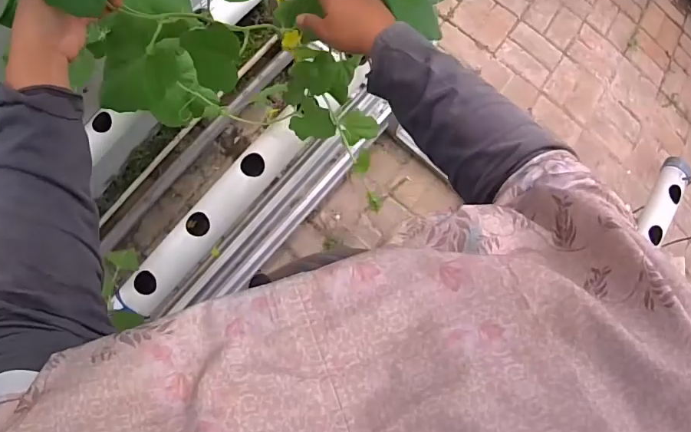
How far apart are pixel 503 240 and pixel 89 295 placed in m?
0.300

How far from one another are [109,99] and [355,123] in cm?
40.7

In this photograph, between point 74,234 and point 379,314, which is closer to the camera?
point 379,314

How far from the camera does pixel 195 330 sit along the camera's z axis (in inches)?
10.27

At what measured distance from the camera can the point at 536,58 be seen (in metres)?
1.463

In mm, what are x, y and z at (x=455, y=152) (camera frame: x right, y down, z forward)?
(99, -56, 414)

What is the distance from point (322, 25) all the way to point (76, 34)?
266 millimetres

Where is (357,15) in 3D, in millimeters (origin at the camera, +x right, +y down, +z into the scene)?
(16, -213, 474)

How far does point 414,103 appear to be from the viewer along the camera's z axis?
1.443 feet

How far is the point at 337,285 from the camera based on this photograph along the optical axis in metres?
0.272

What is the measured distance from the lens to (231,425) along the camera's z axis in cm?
21.8

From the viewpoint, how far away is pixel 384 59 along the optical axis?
0.450 m

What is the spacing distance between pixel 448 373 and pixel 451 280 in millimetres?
56

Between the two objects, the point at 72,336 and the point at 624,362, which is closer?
the point at 624,362

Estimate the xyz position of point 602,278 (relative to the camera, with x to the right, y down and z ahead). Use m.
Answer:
(0.147, 0.039, 0.241)

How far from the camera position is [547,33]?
1.488m

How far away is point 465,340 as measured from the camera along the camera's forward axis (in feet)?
0.764

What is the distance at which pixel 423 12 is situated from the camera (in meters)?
0.539

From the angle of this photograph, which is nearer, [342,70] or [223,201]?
[342,70]

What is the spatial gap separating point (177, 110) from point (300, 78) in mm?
305

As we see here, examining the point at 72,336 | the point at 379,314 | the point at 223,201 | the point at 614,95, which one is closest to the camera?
the point at 379,314

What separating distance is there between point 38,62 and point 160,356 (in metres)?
0.237

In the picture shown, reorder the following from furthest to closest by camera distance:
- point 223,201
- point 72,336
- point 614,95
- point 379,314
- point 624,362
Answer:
point 614,95 → point 223,201 → point 72,336 → point 379,314 → point 624,362
